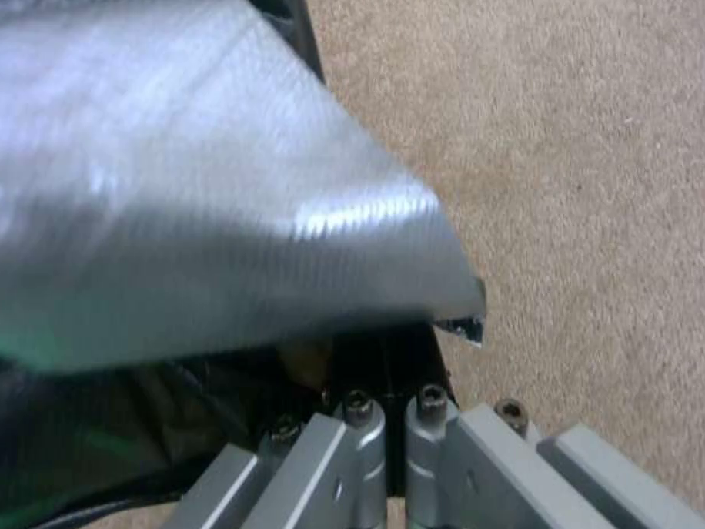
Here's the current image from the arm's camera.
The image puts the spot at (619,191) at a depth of 33.9 cm.
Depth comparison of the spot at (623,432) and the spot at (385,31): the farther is the spot at (385,31).
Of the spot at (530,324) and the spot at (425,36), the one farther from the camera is the spot at (425,36).
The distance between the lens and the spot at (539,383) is 31.0 cm.
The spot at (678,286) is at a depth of 31.4 cm.
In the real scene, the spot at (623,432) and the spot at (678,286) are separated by 10.6 cm, point to point.
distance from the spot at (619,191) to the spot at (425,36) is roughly 21.9 cm
